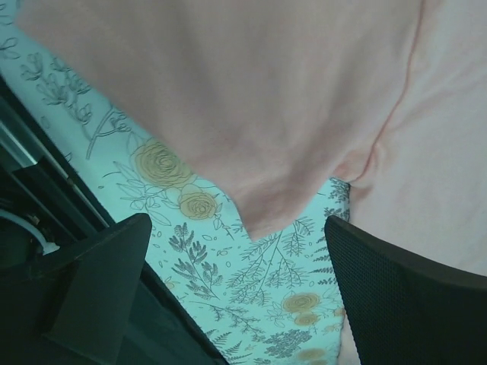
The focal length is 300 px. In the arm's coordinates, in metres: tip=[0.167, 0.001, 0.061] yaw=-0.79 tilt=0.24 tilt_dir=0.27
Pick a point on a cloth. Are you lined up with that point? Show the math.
Cloth: at (278, 96)
Going straight down, the gripper lands at: (226, 165)
Error right in the image ≈ 0.029 m
Error up in the image ≈ 0.044 m
Image right, in the arm's axes = (cos(yaw), sin(yaw)) = (cos(-0.79), sin(-0.79)) = (0.704, -0.710)
Image up, in the arm's axes = (-sin(yaw), cos(yaw)) = (0.710, 0.704)
Move = error right * image right + error up * image up = 0.029 * (0.704, -0.710) + 0.044 * (0.710, 0.704) = (0.052, 0.010) m
New position = tip + move = (0.167, 0.001) + (0.052, 0.010) = (0.219, 0.011) m
Length of the move = sqrt(0.052^2 + 0.010^2) = 0.053 m
Lined up (within 0.02 m)? 0.053 >= 0.02, so no
